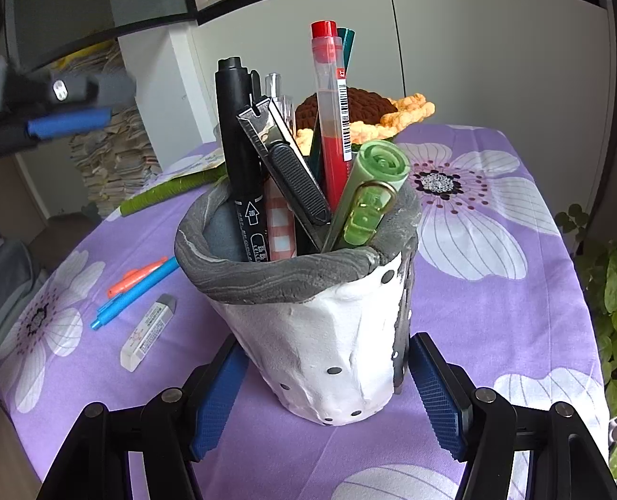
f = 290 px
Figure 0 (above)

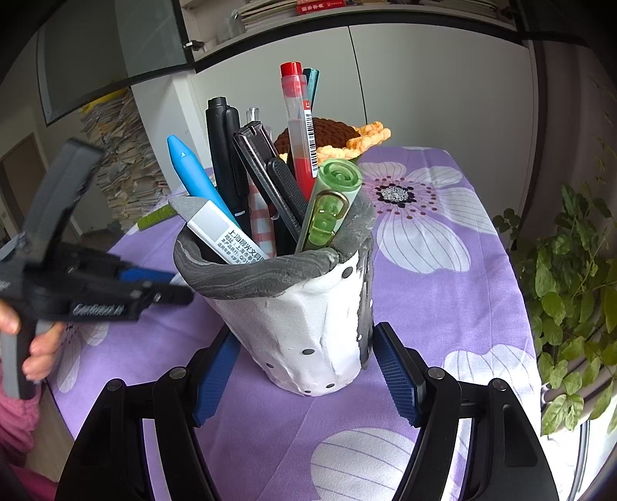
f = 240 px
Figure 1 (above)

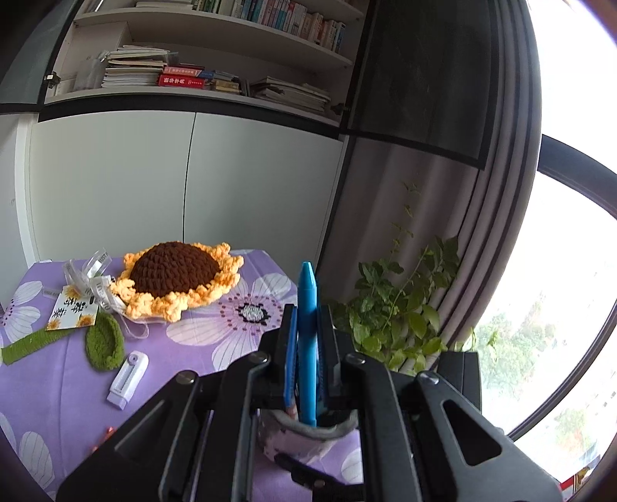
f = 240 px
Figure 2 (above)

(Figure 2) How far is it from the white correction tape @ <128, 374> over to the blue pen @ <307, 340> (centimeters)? Taking depth into account, the white correction tape @ <128, 374> and the blue pen @ <307, 340> are 22.0cm apart.
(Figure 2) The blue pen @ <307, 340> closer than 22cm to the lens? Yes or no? Yes
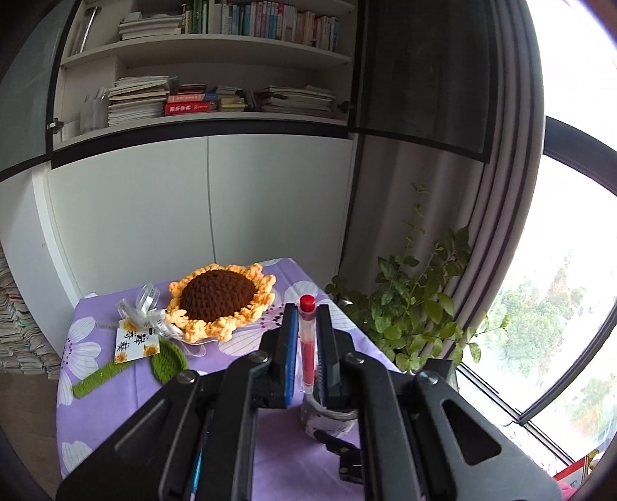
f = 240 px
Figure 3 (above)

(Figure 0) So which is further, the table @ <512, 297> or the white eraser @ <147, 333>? Comparing the table @ <512, 297> with the white eraser @ <147, 333>, the object at greater depth is the white eraser.
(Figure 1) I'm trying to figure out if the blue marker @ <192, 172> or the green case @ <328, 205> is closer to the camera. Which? Of the blue marker @ <192, 172> and the green case @ <328, 205>, the camera is closer to the green case.
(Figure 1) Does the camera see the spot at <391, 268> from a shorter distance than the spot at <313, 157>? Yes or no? No
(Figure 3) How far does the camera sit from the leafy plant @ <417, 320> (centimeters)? The z-distance from the camera to the leafy plant @ <417, 320> is 65.1cm.
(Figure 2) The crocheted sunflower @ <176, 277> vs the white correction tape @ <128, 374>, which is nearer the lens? Between the crocheted sunflower @ <176, 277> and the white correction tape @ <128, 374>, the one closer to the camera is the white correction tape.
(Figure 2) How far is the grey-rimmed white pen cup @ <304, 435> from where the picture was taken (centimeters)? From where the picture was taken, the grey-rimmed white pen cup @ <304, 435> is about 11.3cm away.
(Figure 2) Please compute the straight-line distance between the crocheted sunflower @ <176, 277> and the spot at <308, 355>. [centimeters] A straight line from the crocheted sunflower @ <176, 277> to the spot at <308, 355> would be 23.0cm long.
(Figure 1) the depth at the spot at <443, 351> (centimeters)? The spot at <443, 351> is at a depth of 11.9cm.
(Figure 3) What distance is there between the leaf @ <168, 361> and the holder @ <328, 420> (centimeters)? The holder @ <328, 420> lies at a distance from the leaf @ <168, 361> of about 25.6cm.
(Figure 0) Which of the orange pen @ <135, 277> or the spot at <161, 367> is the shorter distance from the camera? Of the orange pen @ <135, 277> and the spot at <161, 367>, the one in front from the camera's view is the spot at <161, 367>.
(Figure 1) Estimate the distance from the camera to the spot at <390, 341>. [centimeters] From where the picture was taken, the spot at <390, 341> is about 9.3cm away.
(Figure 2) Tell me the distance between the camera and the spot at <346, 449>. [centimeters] Looking through the camera, the spot at <346, 449> is about 17.8cm away.
